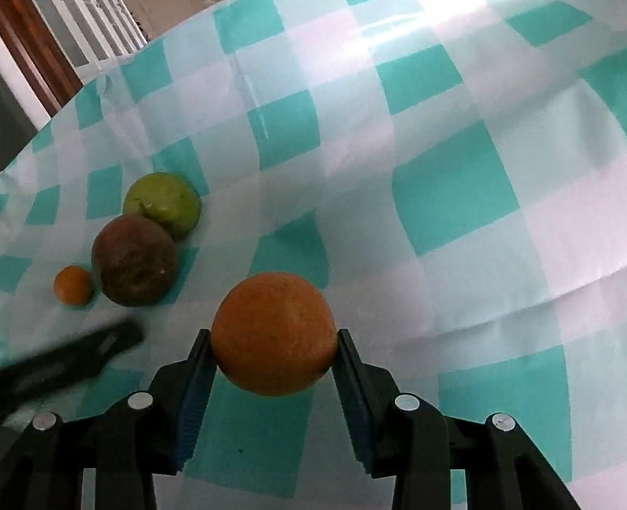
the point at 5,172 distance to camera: 12.6 inches
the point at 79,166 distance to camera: 11.9 inches
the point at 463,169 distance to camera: 5.2 inches
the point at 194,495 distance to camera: 4.4 inches
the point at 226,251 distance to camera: 9.1 inches
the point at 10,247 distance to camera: 10.5 inches
